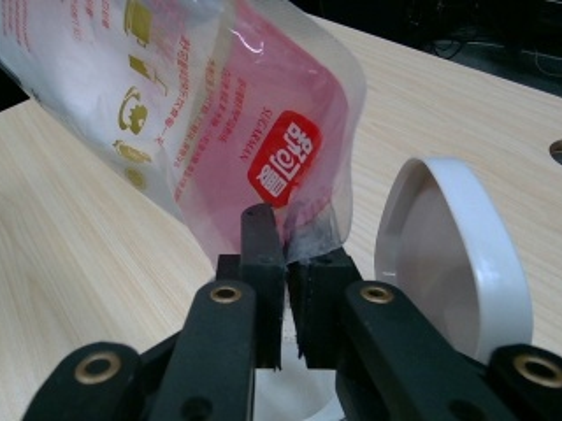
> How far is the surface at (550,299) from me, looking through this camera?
0.282 meters
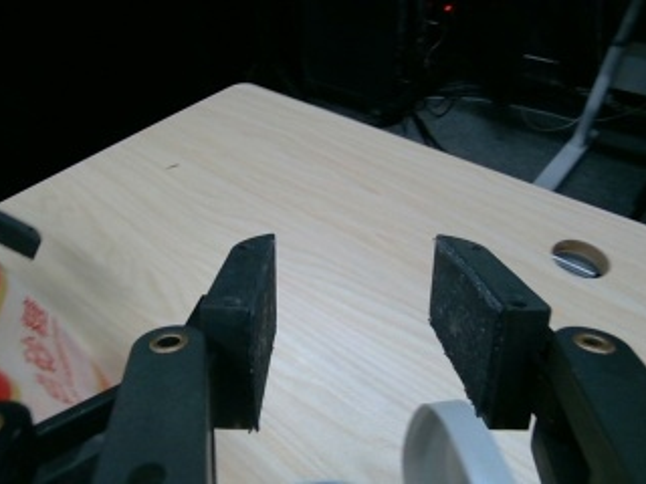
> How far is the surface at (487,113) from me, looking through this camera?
1.769 meters
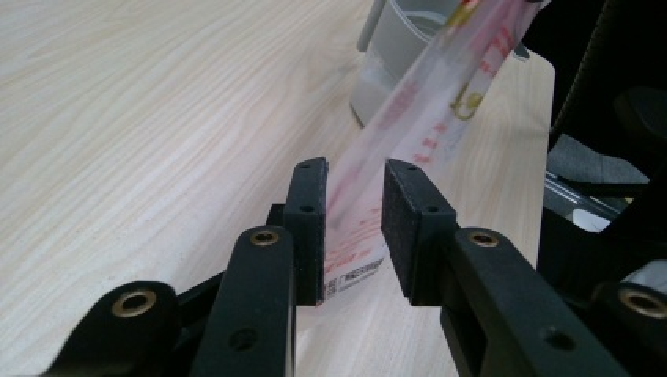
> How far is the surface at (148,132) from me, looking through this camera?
0.254 meters
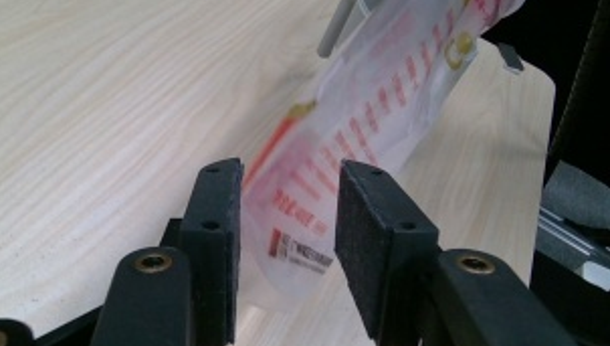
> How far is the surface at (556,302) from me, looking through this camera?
0.413 meters
